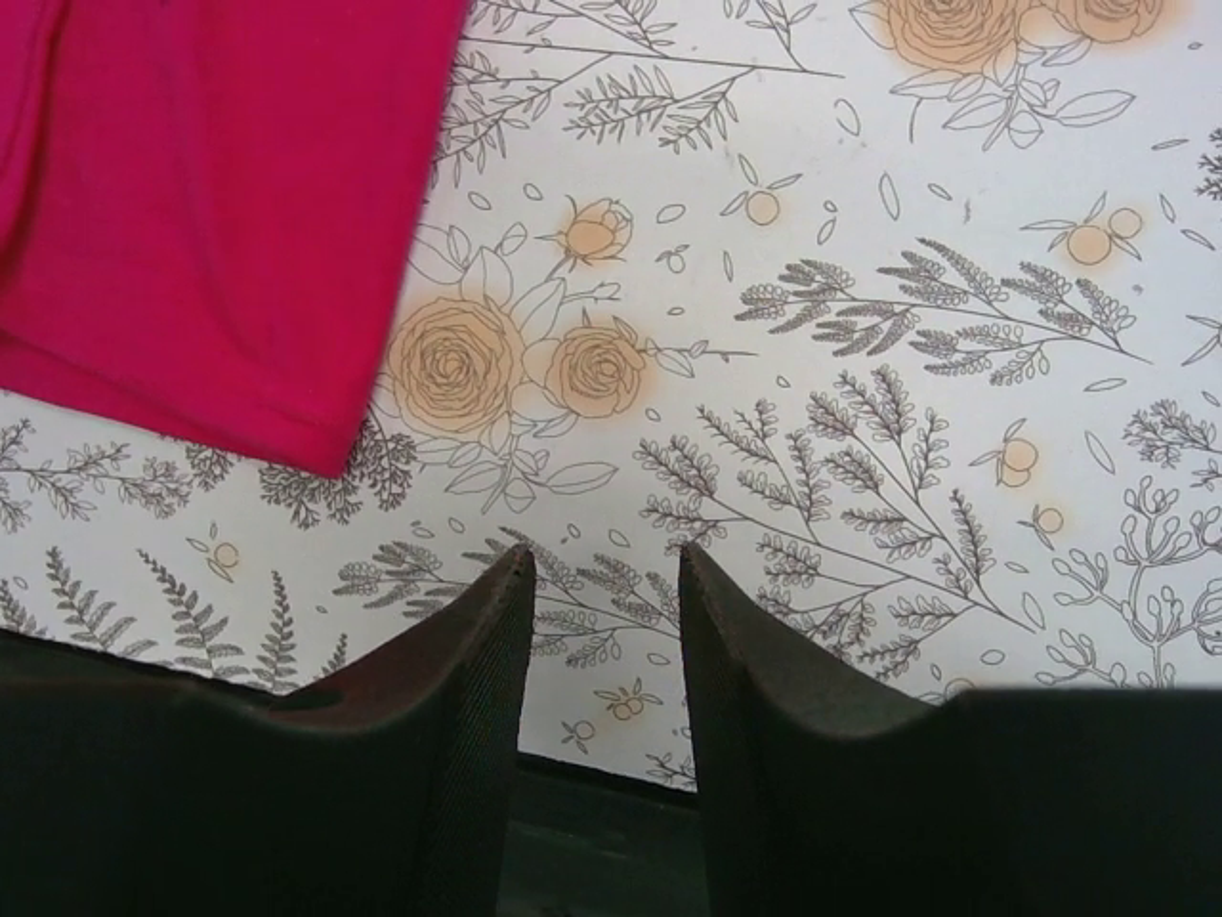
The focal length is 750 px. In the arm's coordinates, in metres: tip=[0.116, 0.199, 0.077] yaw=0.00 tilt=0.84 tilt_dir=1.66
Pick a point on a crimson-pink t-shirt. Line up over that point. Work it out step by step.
Crimson-pink t-shirt: at (214, 161)
Where the gripper would land: (630, 525)
Offset right in the image: about -0.118 m
Offset up in the image: about 0.104 m
Image right, in the arm's axes = (cos(yaw), sin(yaw)) = (cos(0.00), sin(0.00)) = (1.000, 0.000)
Image up, in the arm's axes = (-sin(yaw), cos(yaw)) = (0.000, 1.000)
Move = offset right * image right + offset up * image up = -0.118 * (1.000, 0.000) + 0.104 * (0.000, 1.000) = (-0.118, 0.104) m
Goal = tip + move = (0.116, 0.199) + (-0.118, 0.104) = (-0.002, 0.303) m
Length of the move = sqrt((-0.118)^2 + 0.104^2) = 0.157 m
Lined up before moving (within 0.02 m)? 0.157 >= 0.02, so no
